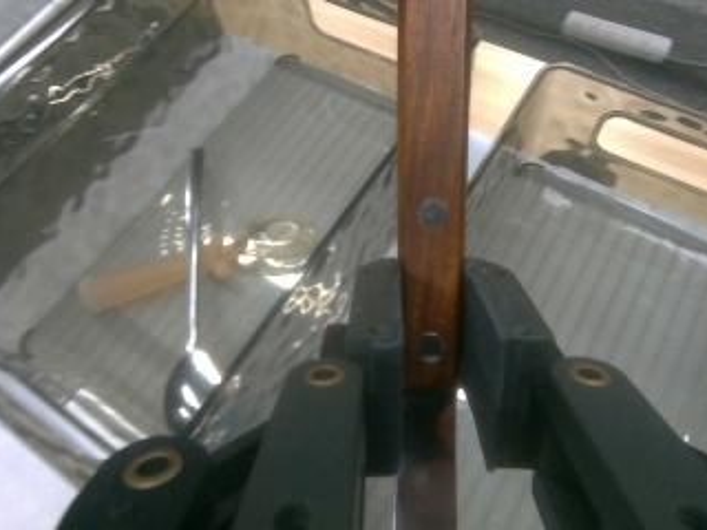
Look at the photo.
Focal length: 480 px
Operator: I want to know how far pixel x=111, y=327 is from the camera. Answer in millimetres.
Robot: Maybe 279 millimetres.
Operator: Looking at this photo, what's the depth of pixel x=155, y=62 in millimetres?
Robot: Looks like 282 millimetres.
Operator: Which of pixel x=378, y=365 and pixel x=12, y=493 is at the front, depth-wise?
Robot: Pixel x=378, y=365 is closer.
